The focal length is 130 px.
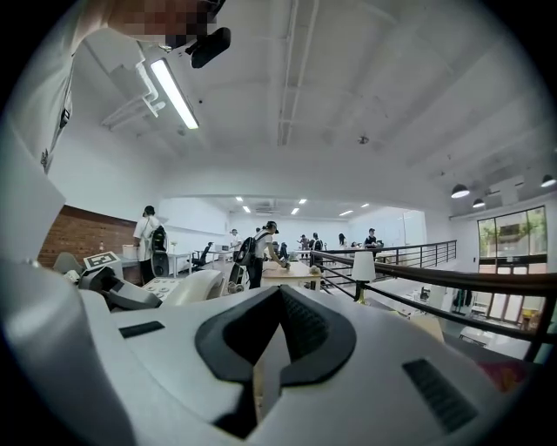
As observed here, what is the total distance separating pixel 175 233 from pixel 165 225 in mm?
462

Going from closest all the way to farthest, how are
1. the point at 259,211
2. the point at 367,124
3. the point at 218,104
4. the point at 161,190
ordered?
the point at 218,104 < the point at 367,124 < the point at 161,190 < the point at 259,211

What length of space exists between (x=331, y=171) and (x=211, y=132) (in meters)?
2.78

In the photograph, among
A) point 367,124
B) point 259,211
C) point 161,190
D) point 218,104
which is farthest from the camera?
point 259,211

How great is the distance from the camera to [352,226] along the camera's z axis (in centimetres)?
590.9

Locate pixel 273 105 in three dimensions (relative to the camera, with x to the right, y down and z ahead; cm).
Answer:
(-8.8, -188.7, 174.7)

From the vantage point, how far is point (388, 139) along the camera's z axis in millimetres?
2353

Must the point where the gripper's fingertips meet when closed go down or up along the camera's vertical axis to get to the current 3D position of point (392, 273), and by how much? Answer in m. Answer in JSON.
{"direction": "down", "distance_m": 0.327}

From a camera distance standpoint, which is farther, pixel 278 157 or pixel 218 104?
pixel 278 157

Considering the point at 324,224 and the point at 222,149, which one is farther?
the point at 324,224

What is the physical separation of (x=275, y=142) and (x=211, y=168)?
155.5 cm

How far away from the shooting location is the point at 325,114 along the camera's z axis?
6.697 feet

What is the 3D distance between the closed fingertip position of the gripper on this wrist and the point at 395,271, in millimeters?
1057

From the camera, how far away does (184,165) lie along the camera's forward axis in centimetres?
260.7

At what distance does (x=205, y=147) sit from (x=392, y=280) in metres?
5.65

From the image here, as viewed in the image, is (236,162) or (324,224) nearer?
(236,162)

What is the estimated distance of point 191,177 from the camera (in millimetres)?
2589

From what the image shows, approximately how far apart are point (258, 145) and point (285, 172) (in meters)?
0.92

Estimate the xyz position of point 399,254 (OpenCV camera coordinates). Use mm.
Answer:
(3193, 907, 2717)

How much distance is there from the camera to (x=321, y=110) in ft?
6.42

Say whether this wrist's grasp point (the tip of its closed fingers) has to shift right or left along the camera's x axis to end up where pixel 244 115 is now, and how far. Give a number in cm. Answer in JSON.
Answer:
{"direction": "left", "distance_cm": 64.6}

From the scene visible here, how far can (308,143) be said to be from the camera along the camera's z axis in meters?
2.83

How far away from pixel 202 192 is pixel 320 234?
188.51 inches

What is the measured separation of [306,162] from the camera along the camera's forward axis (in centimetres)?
278.5

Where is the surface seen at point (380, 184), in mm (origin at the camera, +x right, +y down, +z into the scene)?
(2636, -948, 2843)

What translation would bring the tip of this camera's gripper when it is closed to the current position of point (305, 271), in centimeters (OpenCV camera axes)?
(40.6, 70.0, 175.3)

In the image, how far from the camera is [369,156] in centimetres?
287.3
